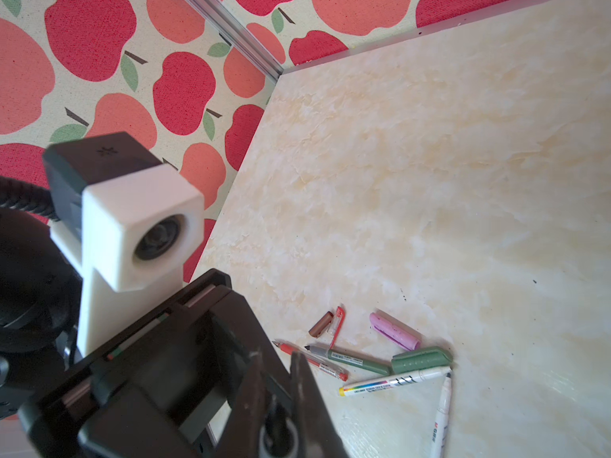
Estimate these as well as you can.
From the end effector fingertips to the lilac cap it is 255 mm.
